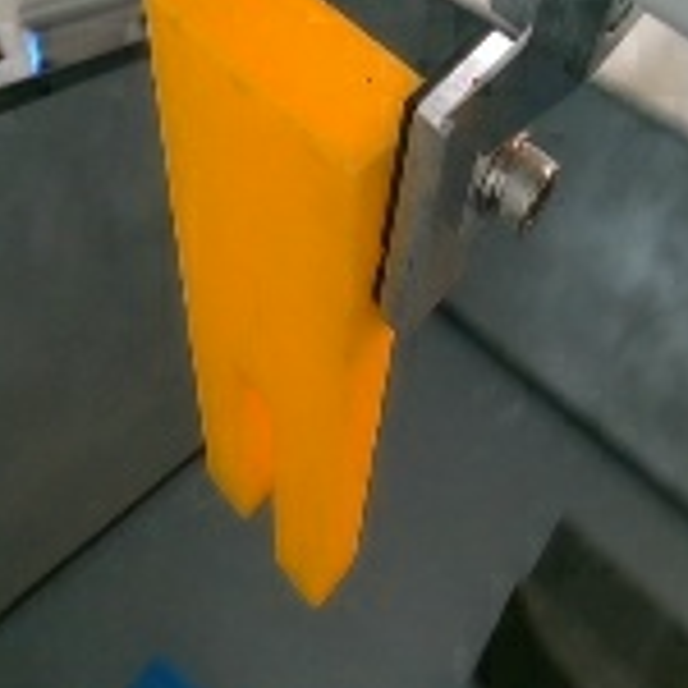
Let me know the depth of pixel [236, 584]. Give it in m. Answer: That's 0.460 m.
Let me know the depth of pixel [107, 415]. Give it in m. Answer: That's 0.457 m.
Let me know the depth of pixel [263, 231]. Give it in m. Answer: That's 0.133 m.
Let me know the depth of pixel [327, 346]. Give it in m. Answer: That's 0.139 m.
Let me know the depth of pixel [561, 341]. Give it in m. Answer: That's 0.637 m.
